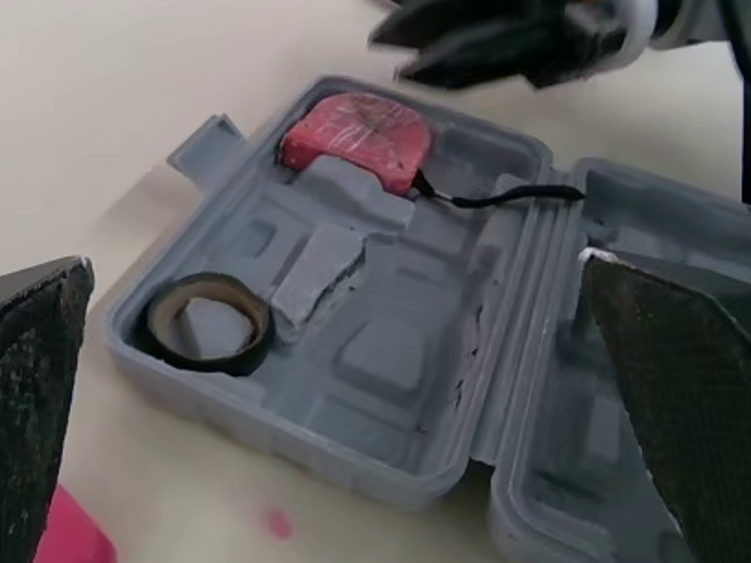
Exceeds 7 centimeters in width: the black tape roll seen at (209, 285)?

Nope

